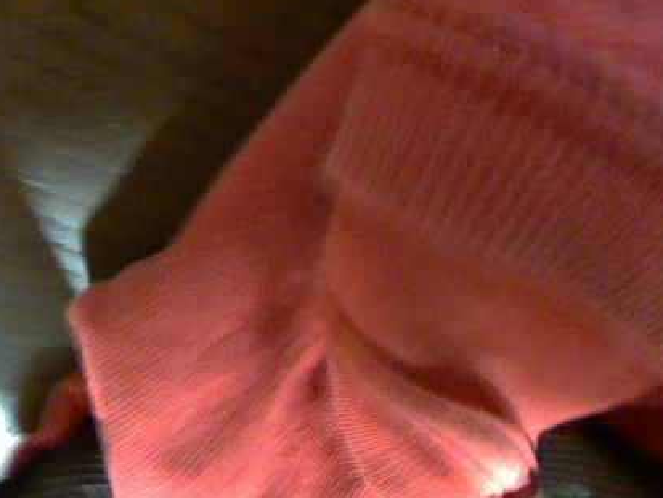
Prompt: Compared with the jaws, is the cloth at (506, 244) on the left or the right?
Options: right | left
Response: right

Prompt: wrist view, fingers at the cloth at (506, 244), up or down?
Options: down | up
Response: up

Prompt: Estimate the camera's range to the cloth at (506, 244).
Options: 69 mm | 105 mm
Response: 69 mm

